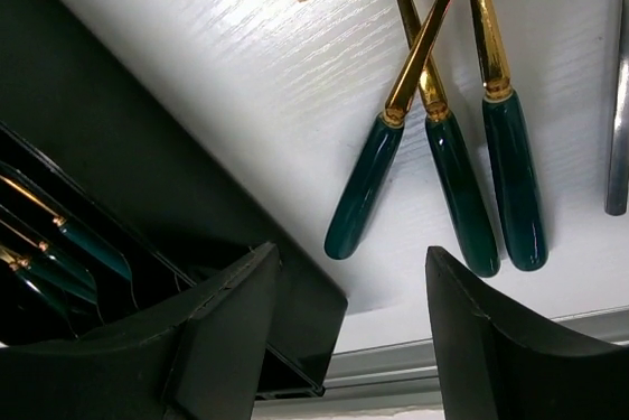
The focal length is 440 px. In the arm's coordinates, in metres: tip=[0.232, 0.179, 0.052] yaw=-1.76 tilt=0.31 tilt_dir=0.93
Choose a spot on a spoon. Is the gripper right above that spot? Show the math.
Spoon: pixel (471, 223)
Where the gripper would land: (376, 194)
Error right in the picture ≈ 0.037 m
Error up in the picture ≈ -0.007 m
Picture right, in the arm's axes = (cos(yaw), sin(yaw)) = (cos(-1.76), sin(-1.76)) = (-0.188, -0.982)
Picture up, in the arm's axes = (-sin(yaw), cos(yaw)) = (0.982, -0.188)
Move = error right × picture right + error up × picture up = 0.037 × (-0.188, -0.982) + (-0.007) × (0.982, -0.188) = (-0.014, -0.035) m
Target = tip + move = (0.232, 0.179) + (-0.014, -0.035) = (0.218, 0.144) m
Length of the move = √((-0.014)² + (-0.035)²) = 0.038 m
Lined up (within 0.02 m)? 0.038 ≥ 0.02, so no
